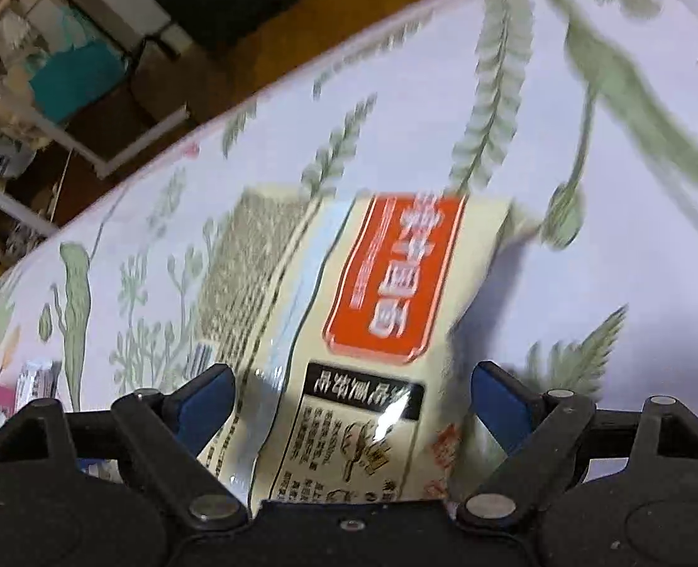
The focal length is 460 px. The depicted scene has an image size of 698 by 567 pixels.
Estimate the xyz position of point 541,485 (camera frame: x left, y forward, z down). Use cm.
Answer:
(-2.9, 6.3, 3.1)

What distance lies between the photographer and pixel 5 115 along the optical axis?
116.1 cm

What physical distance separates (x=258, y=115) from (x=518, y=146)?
0.199 m

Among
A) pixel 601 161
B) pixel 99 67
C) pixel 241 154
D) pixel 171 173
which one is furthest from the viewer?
pixel 99 67

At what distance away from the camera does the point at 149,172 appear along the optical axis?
1.273 ft

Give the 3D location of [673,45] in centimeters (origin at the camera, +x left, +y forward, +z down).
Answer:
(-16.7, 17.6, -12.1)

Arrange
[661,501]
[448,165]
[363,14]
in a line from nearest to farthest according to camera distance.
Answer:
[661,501] < [448,165] < [363,14]

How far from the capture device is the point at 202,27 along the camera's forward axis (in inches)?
48.57

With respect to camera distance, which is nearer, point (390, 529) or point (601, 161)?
point (390, 529)

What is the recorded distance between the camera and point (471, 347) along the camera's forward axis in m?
0.175

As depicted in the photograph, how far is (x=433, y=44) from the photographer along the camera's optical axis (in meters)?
0.257

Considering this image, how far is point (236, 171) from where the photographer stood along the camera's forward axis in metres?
0.300

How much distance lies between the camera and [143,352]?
27.4 cm

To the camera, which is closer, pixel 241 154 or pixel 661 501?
pixel 661 501

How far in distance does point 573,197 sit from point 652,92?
0.071m

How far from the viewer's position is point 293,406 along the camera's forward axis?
15.0 cm

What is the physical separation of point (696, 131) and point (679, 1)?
117 millimetres

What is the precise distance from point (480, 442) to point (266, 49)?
4.257 feet

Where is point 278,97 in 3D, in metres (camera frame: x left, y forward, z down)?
(0.051, 0.318, -0.134)

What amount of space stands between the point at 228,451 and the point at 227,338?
42 mm

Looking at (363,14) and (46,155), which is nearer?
(363,14)

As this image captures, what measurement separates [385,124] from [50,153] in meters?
1.572

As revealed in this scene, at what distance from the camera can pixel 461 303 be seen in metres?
0.142
